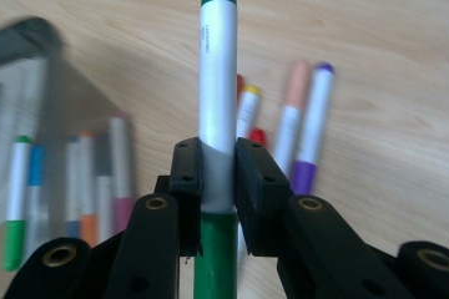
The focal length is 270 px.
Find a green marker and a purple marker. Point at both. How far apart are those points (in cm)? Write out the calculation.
Green marker: pixel (15, 221), depth: about 26.7 cm
Purple marker: pixel (306, 165), depth: about 21.2 cm
Gap in the image plane: about 27.1 cm
Depth gap = 26.7 - 21.2 = 5.5 cm
Total distance = sqrt(gap in the image plane^2 + depth gap^2) = sqrt(27.1^2 + 5.5^2) = 27.7 cm
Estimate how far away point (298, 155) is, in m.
0.228
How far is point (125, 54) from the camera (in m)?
0.316
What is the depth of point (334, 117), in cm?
22.7
